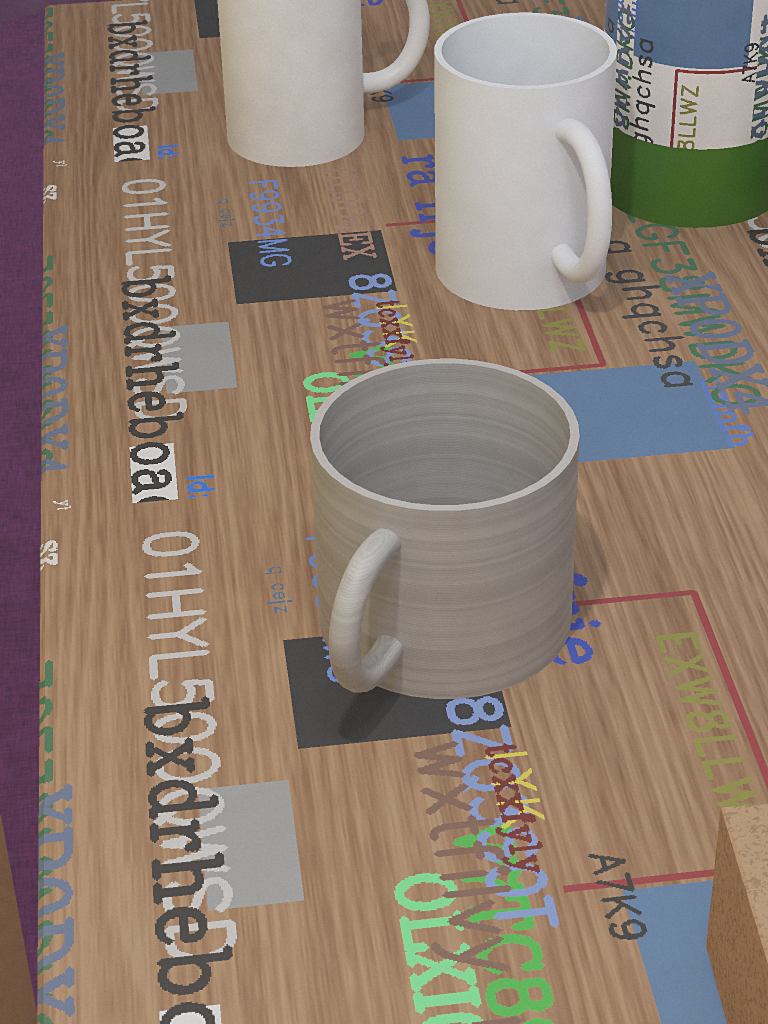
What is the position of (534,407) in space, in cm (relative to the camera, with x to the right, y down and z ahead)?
(5.2, -3.6, 71.5)

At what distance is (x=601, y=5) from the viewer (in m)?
1.164

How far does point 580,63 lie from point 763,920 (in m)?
0.469

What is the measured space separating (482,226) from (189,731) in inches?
11.58

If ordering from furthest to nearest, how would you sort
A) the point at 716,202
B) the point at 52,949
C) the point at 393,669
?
1. the point at 716,202
2. the point at 393,669
3. the point at 52,949

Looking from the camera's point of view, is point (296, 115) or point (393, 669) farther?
point (296, 115)

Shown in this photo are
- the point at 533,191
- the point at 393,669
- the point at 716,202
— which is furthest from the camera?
the point at 716,202

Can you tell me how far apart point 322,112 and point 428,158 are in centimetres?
5.8

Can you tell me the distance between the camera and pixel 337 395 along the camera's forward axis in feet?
2.318

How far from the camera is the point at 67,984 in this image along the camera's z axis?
60.3cm

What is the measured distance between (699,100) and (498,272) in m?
0.124

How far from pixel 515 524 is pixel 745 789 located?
0.112 metres

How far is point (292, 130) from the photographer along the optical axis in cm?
100.2

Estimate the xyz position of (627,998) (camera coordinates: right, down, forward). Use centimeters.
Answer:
(7.0, 14.0, 59.5)

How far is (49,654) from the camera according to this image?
72.2cm

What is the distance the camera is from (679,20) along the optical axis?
2.951 ft

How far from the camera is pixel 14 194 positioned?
2956 mm

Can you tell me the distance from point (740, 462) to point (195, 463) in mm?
213

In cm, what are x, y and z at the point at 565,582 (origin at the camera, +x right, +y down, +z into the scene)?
(6.2, 2.4, 70.2)

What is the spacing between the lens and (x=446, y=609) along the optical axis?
676mm

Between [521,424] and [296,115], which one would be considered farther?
[296,115]

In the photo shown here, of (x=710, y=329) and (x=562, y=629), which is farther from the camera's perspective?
(x=710, y=329)

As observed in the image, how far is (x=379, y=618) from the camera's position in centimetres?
68.7
